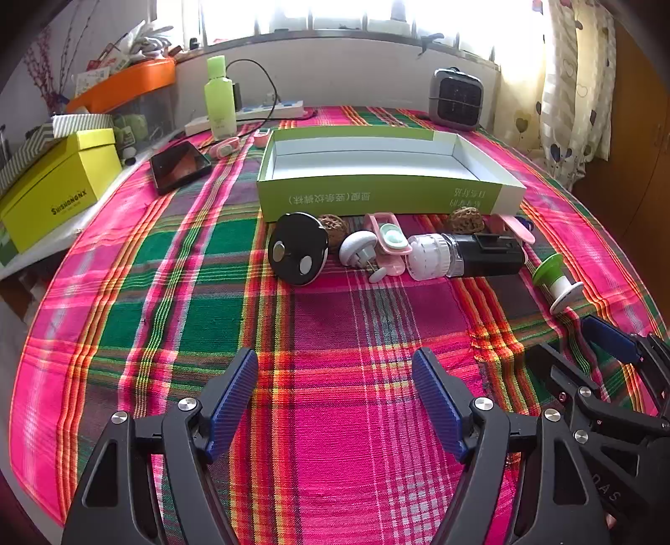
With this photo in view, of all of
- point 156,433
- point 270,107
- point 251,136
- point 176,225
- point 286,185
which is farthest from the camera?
point 270,107

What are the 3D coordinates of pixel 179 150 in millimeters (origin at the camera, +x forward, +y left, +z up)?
(300, 236, 204)

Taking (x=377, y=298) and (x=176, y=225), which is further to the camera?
(x=176, y=225)

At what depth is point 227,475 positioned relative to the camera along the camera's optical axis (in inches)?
3.55

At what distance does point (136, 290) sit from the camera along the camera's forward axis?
0.502 feet

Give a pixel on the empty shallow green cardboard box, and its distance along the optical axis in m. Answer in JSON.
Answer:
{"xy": [390, 195], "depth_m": 0.199}

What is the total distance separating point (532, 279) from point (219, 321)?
23.5 cm

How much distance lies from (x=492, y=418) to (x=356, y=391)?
7.2 cm

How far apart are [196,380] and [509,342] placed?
0.19 metres

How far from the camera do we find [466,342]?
13.8 centimetres

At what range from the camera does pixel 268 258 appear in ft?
0.53

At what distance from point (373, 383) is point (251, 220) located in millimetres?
157

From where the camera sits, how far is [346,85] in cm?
54.3

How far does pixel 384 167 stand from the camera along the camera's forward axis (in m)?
0.26

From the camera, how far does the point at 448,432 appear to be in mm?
69

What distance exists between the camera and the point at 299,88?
1.737 ft

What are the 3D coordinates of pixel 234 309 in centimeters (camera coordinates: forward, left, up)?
(14.9, 6.1, -1.5)

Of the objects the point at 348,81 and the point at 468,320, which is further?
the point at 348,81
